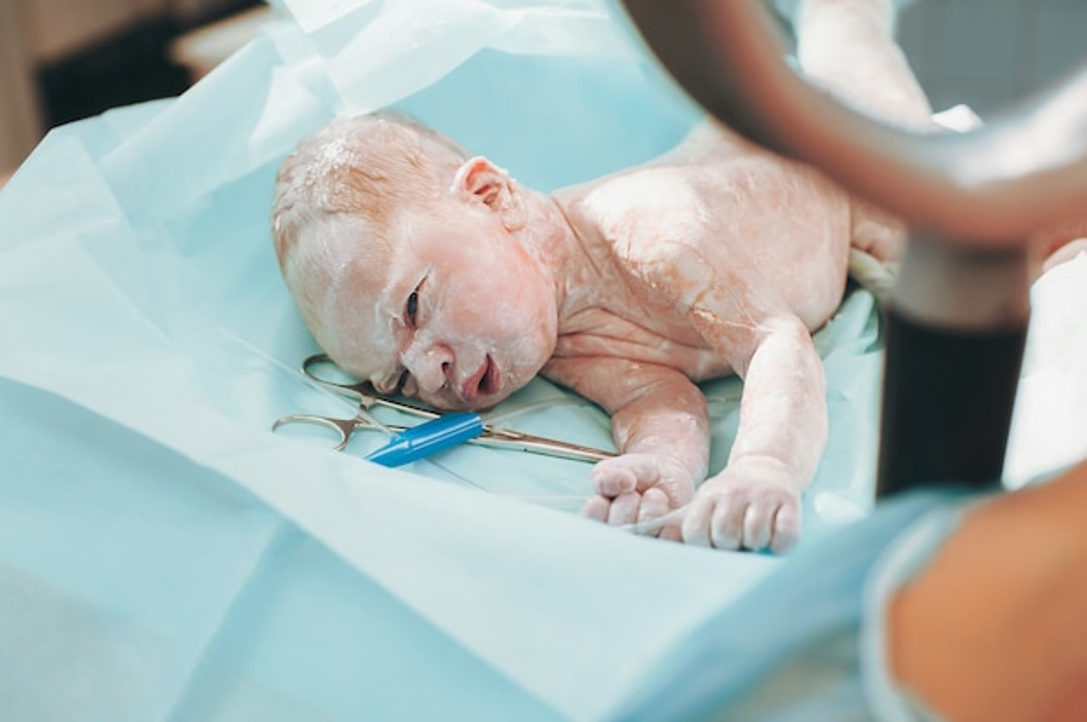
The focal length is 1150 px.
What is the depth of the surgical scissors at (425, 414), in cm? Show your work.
Opposite edges: (302, 362), (614, 455)
Real size parallel to the image plane ≈ 23.2 cm
Size in the image = sqrt((614 - 302)^2 + (455 - 362)^2) = 326 px
Distance from the camera = focal length * real size / size in the image = 1150 * 23.2 / 326 = 81.8 cm
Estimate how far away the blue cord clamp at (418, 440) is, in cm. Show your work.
Opposite edges: (367, 460), (481, 418)
Real size parallel to the image plane ≈ 8.4 cm
Size in the image = sqrt((481 - 367)^2 + (460 - 418)^2) = 121 px
Distance from the camera = focal length * real size / size in the image = 1150 * 8.4 / 121 = 79.8 cm
